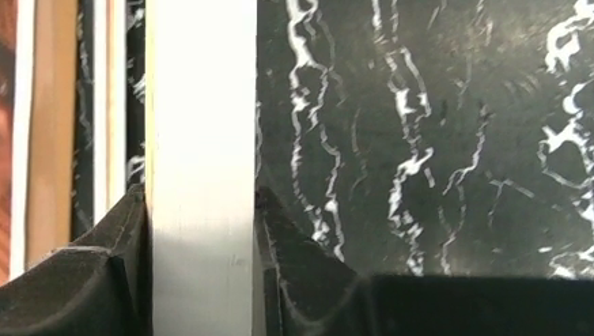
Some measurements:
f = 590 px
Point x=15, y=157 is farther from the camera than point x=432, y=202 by 81 mm.
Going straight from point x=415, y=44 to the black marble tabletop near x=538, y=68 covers 70 mm.
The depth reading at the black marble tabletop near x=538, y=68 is 345 mm.
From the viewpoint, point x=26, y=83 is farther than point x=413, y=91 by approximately 76 mm.
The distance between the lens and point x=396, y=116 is 370 mm.
